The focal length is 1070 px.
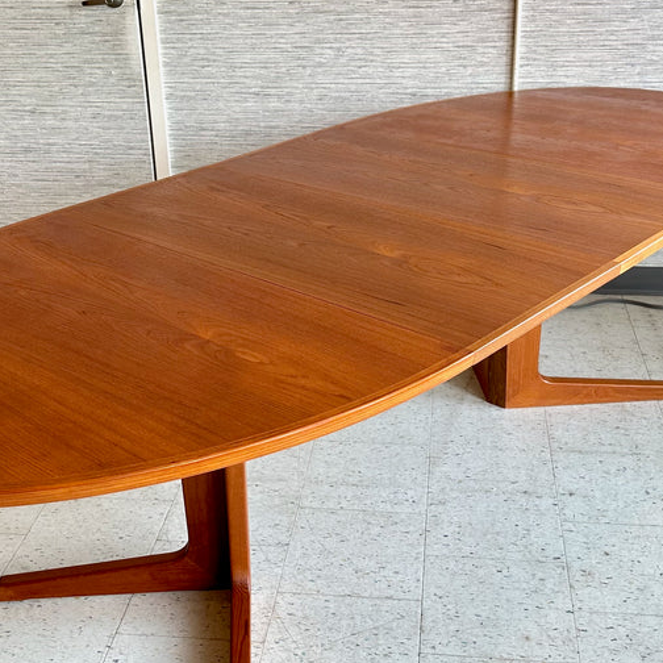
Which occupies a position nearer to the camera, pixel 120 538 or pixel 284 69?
pixel 120 538

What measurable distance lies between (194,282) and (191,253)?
0.44 ft

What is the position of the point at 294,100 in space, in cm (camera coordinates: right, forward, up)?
(-12, 340, 74)

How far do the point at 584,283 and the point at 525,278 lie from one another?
89 millimetres

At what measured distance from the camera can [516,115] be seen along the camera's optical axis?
2.76m

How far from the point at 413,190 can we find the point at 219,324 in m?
0.72

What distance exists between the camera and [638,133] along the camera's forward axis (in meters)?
2.54

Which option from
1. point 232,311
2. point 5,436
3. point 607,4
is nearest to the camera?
point 5,436

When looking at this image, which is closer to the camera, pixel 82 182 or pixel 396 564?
pixel 396 564

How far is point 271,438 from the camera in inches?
50.7

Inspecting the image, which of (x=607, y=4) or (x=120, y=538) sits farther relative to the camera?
(x=607, y=4)

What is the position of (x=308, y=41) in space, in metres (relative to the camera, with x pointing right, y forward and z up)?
(-0.07, 3.32, 0.91)

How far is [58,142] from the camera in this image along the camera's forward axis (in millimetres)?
3525

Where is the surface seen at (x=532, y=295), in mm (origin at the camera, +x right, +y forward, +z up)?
(302, 1631, 55)

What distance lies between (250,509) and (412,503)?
0.37 m

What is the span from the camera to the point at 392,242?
1.87 metres

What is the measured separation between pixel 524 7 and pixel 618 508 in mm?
1576

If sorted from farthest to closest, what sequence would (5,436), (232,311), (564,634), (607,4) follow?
(607,4) → (564,634) → (232,311) → (5,436)

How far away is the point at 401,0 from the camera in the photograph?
128 inches

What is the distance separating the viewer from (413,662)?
2.00m

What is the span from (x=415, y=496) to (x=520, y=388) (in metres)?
0.51

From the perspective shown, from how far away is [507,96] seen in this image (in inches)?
118

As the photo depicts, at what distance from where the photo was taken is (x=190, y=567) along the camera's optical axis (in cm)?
217
